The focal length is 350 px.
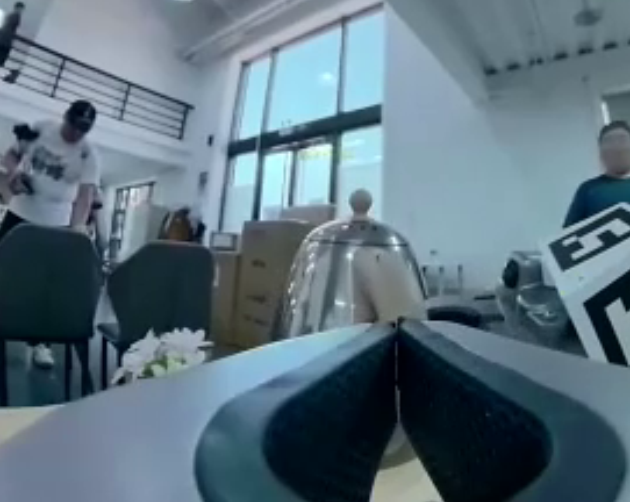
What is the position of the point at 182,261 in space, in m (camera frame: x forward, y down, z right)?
(1.413, 0.054, -0.521)

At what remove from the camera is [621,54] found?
7.434 ft

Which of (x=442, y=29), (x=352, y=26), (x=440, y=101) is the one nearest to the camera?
(x=442, y=29)

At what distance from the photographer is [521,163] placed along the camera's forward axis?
3.088 metres

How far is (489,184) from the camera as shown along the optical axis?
10.867ft

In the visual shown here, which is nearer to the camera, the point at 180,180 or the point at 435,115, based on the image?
the point at 435,115

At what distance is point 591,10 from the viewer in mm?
1498

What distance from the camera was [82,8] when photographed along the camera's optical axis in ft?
15.166

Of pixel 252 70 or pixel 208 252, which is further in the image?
pixel 252 70

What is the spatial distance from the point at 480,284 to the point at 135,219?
17.207 feet

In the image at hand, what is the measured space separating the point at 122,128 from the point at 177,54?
185.3 centimetres

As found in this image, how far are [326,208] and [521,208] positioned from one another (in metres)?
2.006

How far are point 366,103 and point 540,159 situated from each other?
7.720 feet

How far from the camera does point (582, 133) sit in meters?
2.687

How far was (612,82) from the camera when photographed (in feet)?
7.868

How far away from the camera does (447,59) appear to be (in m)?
2.527

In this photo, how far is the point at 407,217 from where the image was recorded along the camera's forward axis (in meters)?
3.887

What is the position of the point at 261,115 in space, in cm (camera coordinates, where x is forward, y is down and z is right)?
(529.5, -210.0, -90.1)

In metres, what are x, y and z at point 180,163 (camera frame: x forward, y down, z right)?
(5.838, -1.389, -2.335)

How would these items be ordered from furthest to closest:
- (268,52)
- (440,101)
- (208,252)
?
(268,52)
(440,101)
(208,252)

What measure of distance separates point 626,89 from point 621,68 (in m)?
0.225

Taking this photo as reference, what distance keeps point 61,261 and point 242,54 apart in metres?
5.377

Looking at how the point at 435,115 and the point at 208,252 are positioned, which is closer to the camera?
the point at 208,252
